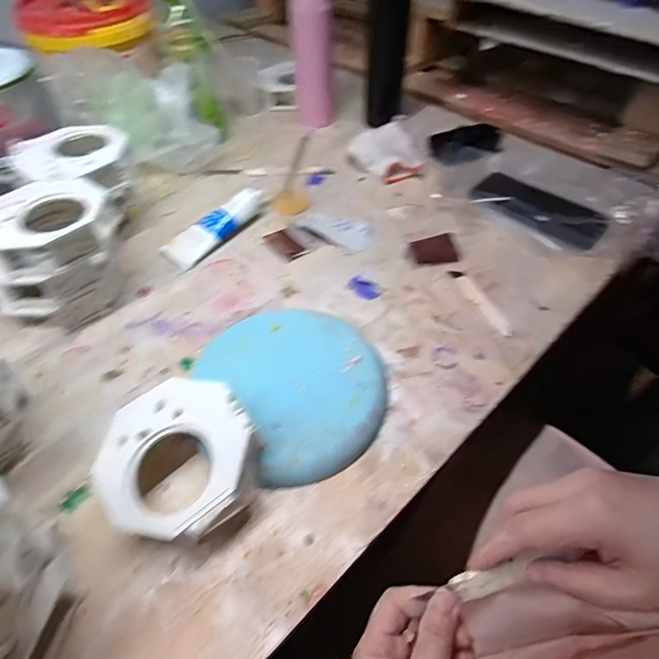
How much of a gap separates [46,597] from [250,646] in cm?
13.9

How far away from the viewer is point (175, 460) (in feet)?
1.24

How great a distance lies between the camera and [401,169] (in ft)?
2.08

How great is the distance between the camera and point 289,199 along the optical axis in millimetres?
584

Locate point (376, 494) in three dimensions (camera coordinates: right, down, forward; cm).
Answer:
(3.8, 13.3, 35.3)

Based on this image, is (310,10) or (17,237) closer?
(17,237)

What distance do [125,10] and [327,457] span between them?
775mm

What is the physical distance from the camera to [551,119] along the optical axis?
0.78 meters

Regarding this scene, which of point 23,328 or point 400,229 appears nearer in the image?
point 23,328

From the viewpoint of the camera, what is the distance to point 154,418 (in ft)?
1.15

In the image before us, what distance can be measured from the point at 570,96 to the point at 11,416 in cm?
97.3

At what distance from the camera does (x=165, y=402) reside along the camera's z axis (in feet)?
1.17

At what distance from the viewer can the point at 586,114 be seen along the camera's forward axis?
0.79 meters

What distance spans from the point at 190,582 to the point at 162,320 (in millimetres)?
262

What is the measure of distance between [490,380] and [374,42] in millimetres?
554

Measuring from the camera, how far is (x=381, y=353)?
0.44m

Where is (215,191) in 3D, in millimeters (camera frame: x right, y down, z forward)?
(-170, -206, 651)

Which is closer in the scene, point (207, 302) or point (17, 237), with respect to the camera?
point (17, 237)

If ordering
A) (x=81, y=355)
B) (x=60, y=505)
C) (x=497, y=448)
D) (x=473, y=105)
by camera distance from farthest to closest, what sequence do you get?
(x=473, y=105) > (x=497, y=448) > (x=81, y=355) > (x=60, y=505)

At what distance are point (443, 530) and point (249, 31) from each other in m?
1.16

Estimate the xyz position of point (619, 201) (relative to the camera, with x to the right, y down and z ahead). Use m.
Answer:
(0.367, -0.162, 0.553)

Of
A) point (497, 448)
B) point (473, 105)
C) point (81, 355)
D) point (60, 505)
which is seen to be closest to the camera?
point (60, 505)

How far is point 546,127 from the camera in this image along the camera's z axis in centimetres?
75.8
